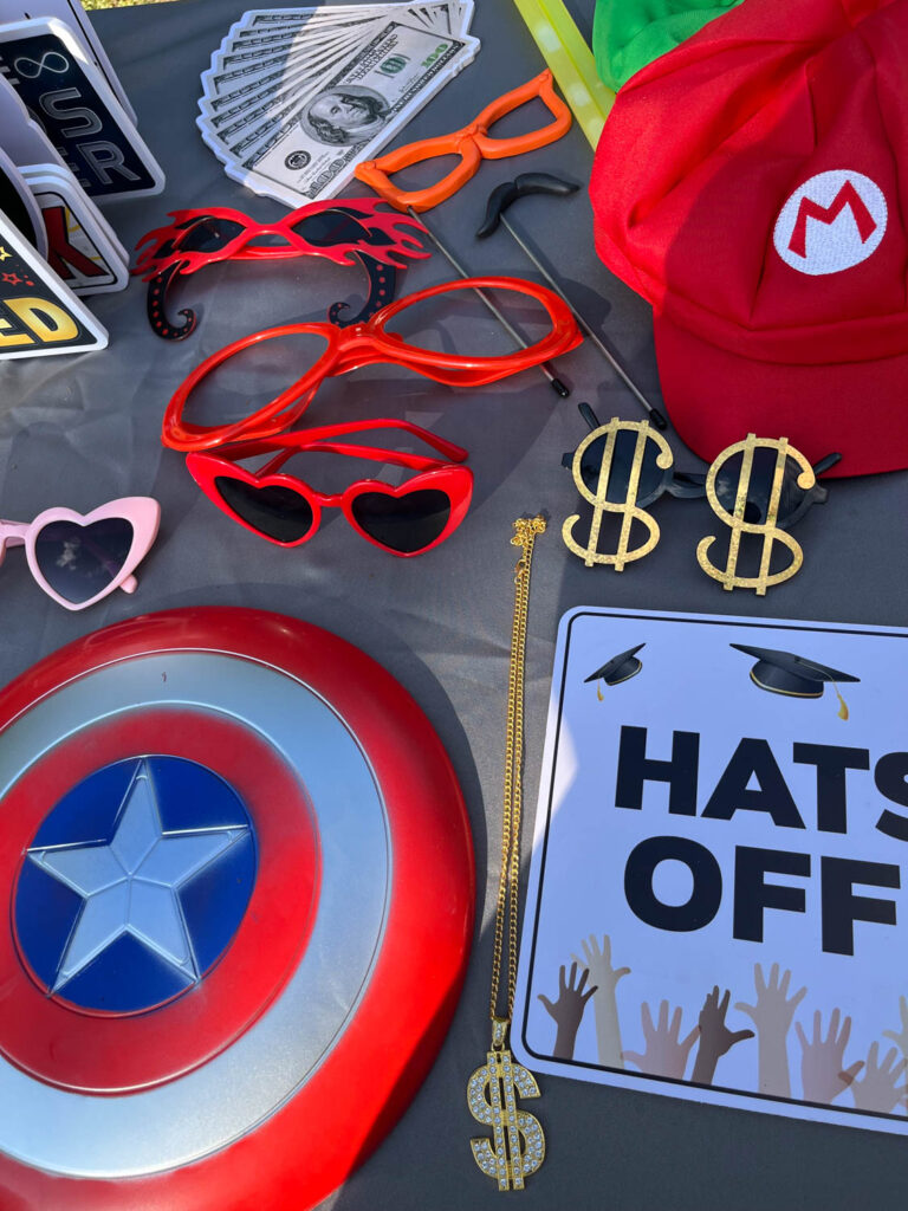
real length of the orange eyeglasses at [467, 148]?
around 13.6 cm
How far away from the viewer does the red oversized sunglasses at [368, 354] sit?
around 70.5 cm
For this photo, is the gold dollar sign sunglasses at [726, 486] or the orange eyeglasses at [467, 148] closer to the camera?
the gold dollar sign sunglasses
What is the longest dimension of the red heart-shaped sunglasses at [358, 502]?
around 15.1 cm
Which one's further back, the gold chain necklace at [500, 1064] or the red heart-shaped sunglasses at [358, 502]?
the red heart-shaped sunglasses
Guess the length of the red oversized sunglasses at [368, 354].
around 23.8 cm
I'd like to know the distance between the gold chain necklace at [500, 1064] and the gold dollar sign sunglasses at [726, 486].
around 30.2 cm
